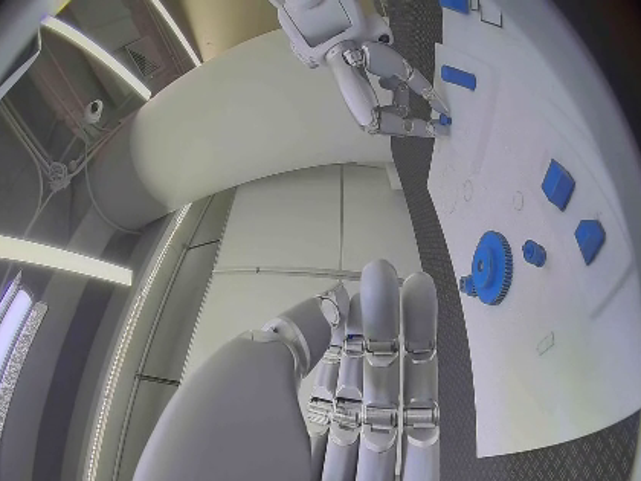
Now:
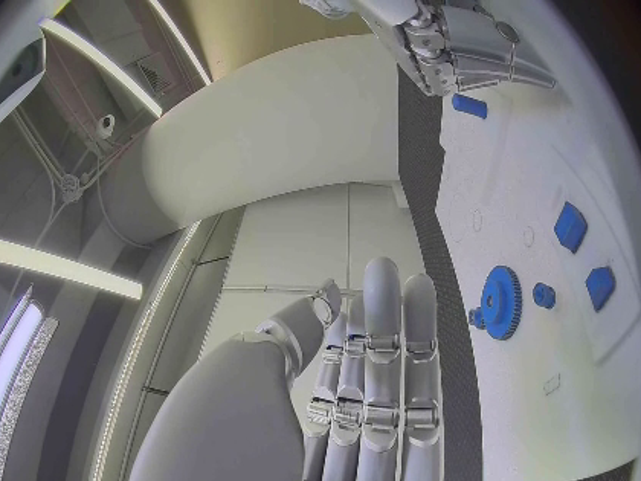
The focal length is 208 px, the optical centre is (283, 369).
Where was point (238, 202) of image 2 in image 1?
[229, 183]
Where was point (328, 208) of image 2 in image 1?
[321, 189]
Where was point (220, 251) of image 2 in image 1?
[211, 234]
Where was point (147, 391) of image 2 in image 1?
[140, 379]
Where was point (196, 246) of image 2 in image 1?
[186, 230]
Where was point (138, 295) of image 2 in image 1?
[128, 281]
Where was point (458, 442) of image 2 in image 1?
[452, 412]
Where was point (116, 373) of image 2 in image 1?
[109, 361]
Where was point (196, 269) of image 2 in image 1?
[186, 253]
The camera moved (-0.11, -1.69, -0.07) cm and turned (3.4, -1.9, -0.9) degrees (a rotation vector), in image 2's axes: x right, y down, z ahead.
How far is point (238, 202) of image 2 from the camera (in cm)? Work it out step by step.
In image 1: (229, 183)
Lens distortion: too large to triangulate
Depth by eye ≈ 145.5 cm
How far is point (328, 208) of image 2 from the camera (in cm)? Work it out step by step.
In image 1: (321, 189)
Lens distortion: too large to triangulate
Depth by eye ≈ 153.1 cm
